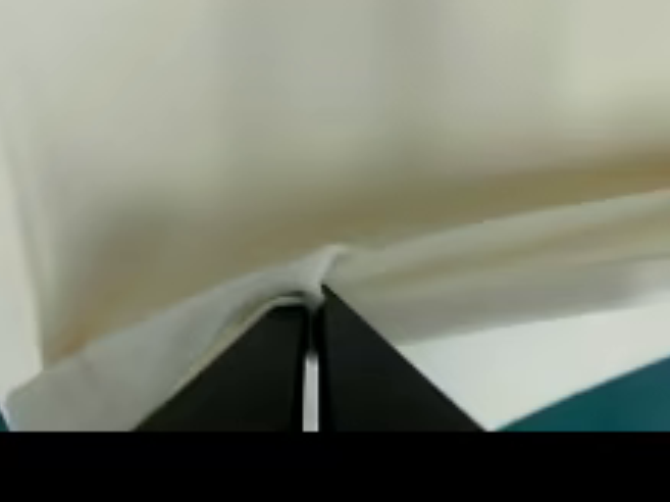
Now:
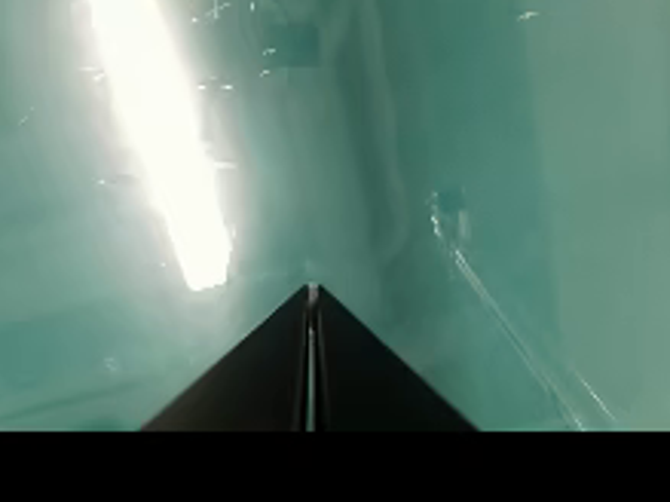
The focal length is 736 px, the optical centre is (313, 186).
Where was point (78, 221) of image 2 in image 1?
out of view
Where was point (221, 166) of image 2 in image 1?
out of view
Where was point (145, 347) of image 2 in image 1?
out of view
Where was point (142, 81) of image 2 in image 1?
out of view
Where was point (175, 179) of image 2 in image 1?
out of view
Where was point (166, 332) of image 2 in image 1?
out of view
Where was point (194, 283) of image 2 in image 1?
out of view
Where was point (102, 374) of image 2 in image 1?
out of view
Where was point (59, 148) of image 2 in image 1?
out of view
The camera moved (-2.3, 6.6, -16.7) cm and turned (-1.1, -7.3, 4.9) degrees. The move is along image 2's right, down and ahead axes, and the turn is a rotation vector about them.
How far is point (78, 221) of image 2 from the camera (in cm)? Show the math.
In image 1: out of view, so can't triangulate
Depth by eye ≈ 39.4 cm
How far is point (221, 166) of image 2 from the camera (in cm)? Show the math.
In image 1: out of view, so can't triangulate
Depth by eye ≈ 39.0 cm
